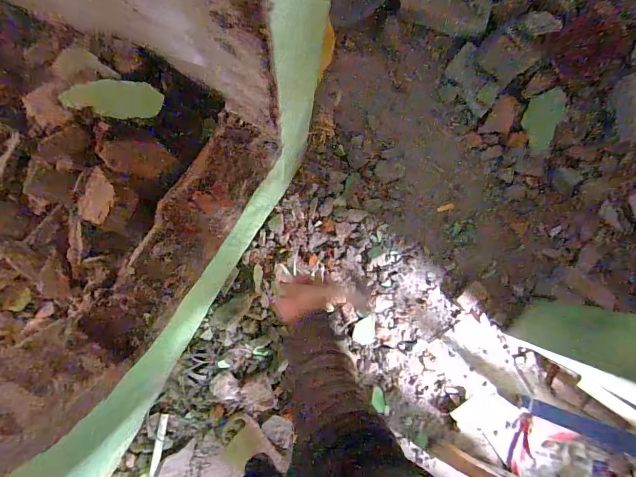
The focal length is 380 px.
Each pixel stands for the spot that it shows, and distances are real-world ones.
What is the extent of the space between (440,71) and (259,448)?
136.4 cm

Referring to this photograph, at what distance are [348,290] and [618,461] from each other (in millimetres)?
1079

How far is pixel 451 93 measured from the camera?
1.291 metres

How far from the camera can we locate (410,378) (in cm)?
131.2

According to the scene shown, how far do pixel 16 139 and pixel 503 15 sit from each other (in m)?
1.444

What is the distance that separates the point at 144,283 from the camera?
68.7 cm

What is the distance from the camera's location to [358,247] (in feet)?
4.219

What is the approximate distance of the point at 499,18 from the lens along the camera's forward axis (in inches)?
47.98

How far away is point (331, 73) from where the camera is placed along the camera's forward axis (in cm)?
124.4

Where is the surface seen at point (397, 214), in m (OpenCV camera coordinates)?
(0.276, -0.082, 1.309)

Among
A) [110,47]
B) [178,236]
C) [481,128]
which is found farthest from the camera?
[481,128]

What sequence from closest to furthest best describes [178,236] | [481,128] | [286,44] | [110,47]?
[178,236] < [110,47] < [286,44] < [481,128]

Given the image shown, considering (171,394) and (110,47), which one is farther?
(171,394)

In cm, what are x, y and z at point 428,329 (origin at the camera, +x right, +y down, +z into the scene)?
(38.8, 32.0, 132.9)

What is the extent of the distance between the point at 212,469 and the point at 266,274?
661mm

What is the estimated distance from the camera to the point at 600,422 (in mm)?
1279

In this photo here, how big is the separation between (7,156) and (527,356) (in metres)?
1.700

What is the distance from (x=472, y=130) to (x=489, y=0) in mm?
391

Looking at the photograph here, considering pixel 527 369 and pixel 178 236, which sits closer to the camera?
pixel 178 236

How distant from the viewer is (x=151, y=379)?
1164 millimetres

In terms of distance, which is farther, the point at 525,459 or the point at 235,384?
the point at 525,459

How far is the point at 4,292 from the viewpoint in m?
0.998

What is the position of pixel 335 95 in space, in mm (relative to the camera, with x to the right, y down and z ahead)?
(57, -472, 1258)
